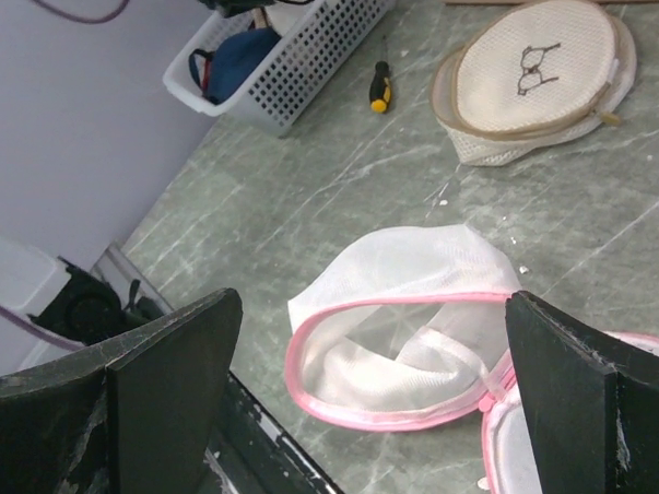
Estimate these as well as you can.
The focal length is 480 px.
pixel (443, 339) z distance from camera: 31.1cm
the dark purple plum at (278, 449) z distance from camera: no dark purple plum in this image
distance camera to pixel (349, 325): 38.1cm
